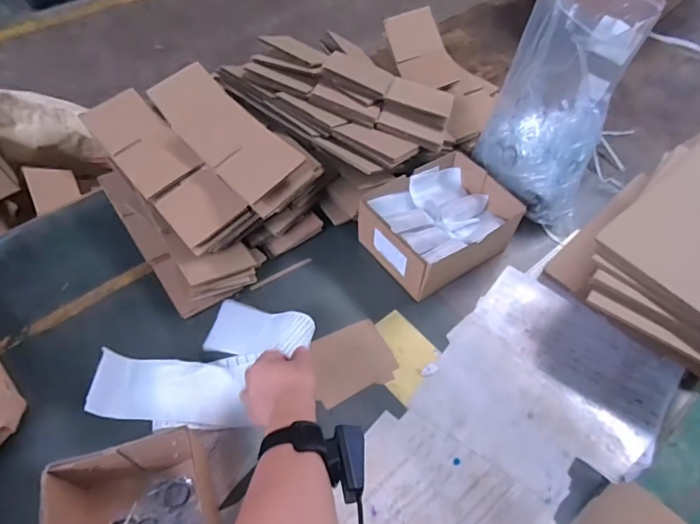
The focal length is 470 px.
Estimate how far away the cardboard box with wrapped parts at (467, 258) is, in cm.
72.6
